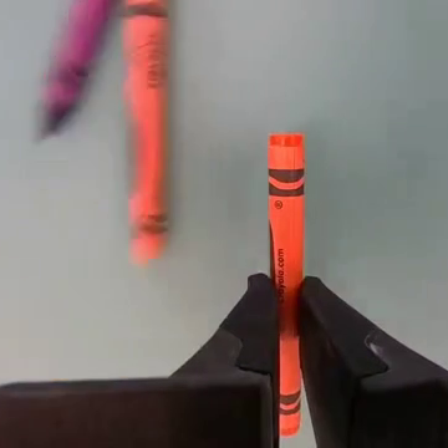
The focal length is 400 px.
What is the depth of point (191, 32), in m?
0.12
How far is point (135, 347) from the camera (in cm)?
16.6
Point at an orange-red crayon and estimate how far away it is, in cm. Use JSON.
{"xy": [290, 198], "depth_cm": 9.5}
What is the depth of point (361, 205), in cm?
13.1
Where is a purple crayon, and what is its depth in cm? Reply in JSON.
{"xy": [69, 70], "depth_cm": 13.4}
